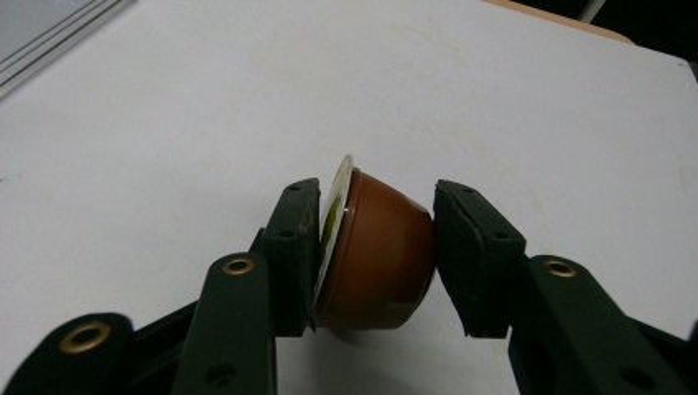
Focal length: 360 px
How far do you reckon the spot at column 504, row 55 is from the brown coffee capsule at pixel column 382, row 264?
0.23 m
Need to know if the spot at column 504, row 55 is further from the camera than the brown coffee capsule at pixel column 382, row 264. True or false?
true
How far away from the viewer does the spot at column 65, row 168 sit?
0.15 m
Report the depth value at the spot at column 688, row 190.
0.20 m
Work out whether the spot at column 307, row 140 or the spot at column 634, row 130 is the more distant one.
the spot at column 634, row 130
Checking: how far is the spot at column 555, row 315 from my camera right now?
0.06 m
